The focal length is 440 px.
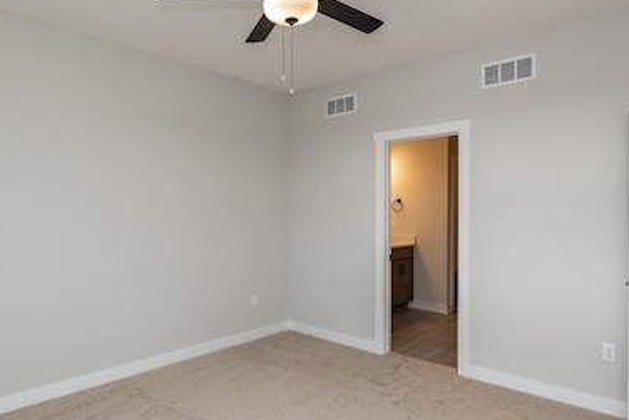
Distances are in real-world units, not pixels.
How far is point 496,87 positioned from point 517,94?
186mm

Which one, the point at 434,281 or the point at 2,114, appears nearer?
the point at 2,114

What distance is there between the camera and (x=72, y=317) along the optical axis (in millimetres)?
3376

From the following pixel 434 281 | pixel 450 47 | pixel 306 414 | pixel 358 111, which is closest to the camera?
pixel 306 414

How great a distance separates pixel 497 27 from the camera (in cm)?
338

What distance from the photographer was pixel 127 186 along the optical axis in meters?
3.75

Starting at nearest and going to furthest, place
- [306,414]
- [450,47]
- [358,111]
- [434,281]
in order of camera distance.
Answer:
[306,414], [450,47], [358,111], [434,281]

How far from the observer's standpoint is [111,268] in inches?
142

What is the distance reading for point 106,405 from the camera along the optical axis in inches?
121

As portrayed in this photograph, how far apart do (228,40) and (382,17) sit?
1242mm

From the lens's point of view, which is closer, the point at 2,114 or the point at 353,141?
the point at 2,114

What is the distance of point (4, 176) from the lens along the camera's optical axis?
10.1 feet

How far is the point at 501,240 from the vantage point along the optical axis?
353 centimetres

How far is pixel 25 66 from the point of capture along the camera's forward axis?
322 centimetres

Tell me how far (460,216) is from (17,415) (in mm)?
3670

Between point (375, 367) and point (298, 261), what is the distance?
1.60 metres

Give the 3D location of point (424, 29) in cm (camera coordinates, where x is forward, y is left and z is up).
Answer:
(340, -82, 134)

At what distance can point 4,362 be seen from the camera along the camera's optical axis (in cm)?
301

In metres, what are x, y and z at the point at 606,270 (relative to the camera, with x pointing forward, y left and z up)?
(3.02, -2.03, -0.43)

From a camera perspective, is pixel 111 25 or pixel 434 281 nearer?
pixel 111 25

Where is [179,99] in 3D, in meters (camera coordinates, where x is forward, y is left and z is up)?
(4.15, 1.24, 1.00)

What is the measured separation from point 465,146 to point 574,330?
1.65 m

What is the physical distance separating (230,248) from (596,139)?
330 cm
